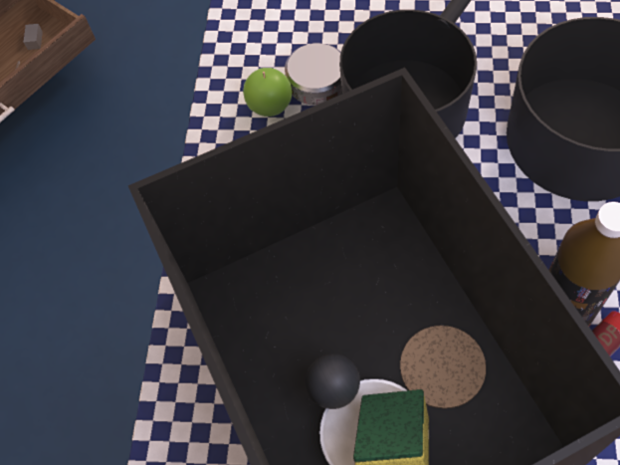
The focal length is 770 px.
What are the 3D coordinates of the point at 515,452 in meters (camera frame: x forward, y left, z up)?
(0.803, -0.217, -0.233)

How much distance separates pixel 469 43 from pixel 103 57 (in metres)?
1.283

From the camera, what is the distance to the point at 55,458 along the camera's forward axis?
151.2cm

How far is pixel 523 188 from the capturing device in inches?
37.65

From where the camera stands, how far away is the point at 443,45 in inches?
39.77

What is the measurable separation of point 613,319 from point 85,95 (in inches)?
58.42

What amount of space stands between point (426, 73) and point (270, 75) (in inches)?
8.58

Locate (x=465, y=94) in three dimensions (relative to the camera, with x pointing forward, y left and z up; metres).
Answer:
(0.919, -0.187, 0.167)

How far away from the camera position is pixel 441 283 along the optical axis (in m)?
0.901

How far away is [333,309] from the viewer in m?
0.896

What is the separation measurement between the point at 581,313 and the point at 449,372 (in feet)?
0.515

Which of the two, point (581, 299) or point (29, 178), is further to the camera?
point (29, 178)

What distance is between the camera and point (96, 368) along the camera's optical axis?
159.3 centimetres

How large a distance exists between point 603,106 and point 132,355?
105.0 cm

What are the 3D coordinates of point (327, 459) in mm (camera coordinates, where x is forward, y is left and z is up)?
(787, -19, -232)

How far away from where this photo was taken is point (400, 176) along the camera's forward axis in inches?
36.82

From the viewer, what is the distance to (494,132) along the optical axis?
3.279 ft

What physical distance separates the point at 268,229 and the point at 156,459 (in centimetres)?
28.3

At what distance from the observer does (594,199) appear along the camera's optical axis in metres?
0.936
